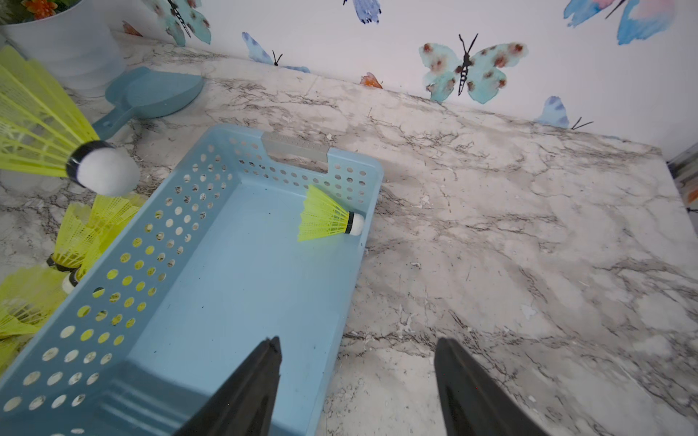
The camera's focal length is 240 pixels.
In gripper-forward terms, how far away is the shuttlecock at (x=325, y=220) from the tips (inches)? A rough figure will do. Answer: Around 7 inches.
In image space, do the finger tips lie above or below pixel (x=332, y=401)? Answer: Above.
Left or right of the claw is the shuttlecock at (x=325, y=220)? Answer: Left.
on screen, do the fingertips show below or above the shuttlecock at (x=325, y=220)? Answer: Below.
